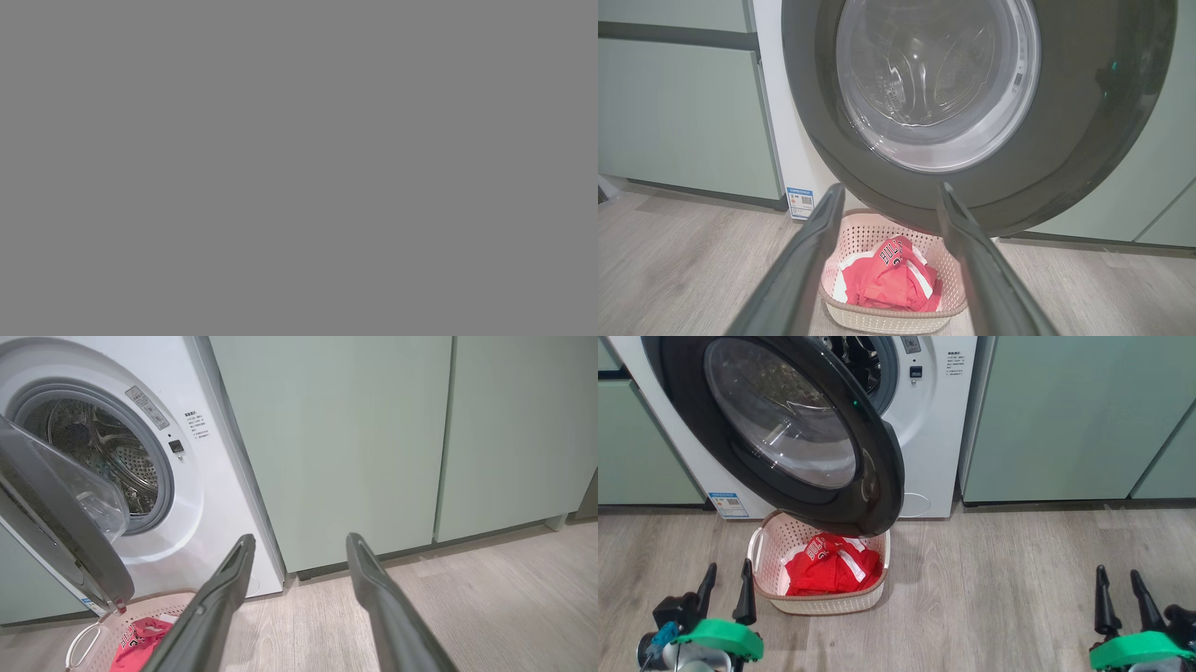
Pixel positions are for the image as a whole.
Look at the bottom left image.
whats closer to the camera the washing machine at pixel x=224, y=489 or the drum at pixel x=102, y=452 washing machine
Say which is more distant from the camera: the spot at pixel x=427, y=600 or the spot at pixel x=161, y=476. spot at pixel x=427, y=600
Which is the more distant of the spot at pixel x=442, y=443 and the spot at pixel x=532, y=549? spot at pixel x=532, y=549
What's the as-the-crow-flies distance from the spot at pixel x=418, y=523 to the spot at pixel x=427, y=600 (mm)? Number only. 202
Guess how far the spot at pixel x=429, y=535 is from the lens. Use mm. Number only. 622
how far away is the washing machine at pixel x=224, y=489 from the drum at pixel x=102, y=452
Use mm. Number only. 625
how about the spot at pixel x=230, y=526, is it farther than 300 mm from the camera
Return a boolean. True
What's the z-distance of the spot at pixel x=418, y=523 from the camera (mm)? Number only. 597
